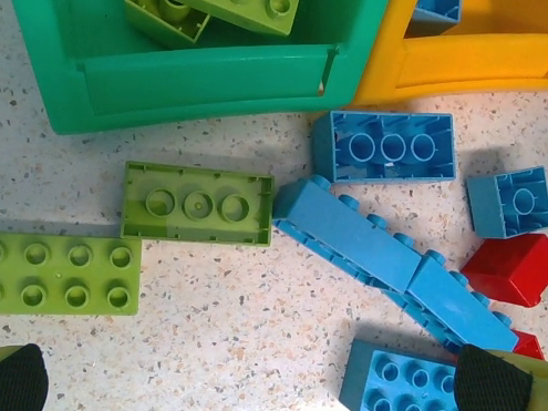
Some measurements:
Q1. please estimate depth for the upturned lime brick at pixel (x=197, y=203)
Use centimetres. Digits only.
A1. 18.5

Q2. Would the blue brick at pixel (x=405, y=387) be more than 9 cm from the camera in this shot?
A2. yep

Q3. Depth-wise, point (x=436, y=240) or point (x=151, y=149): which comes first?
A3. point (x=151, y=149)

